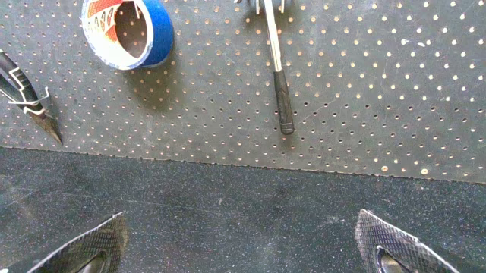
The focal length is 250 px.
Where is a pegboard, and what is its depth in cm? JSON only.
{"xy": [383, 63], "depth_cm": 28.6}
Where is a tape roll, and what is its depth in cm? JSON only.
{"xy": [127, 26], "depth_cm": 31.8}
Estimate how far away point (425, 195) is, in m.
0.32
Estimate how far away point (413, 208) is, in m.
0.30
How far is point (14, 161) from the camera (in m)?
0.43
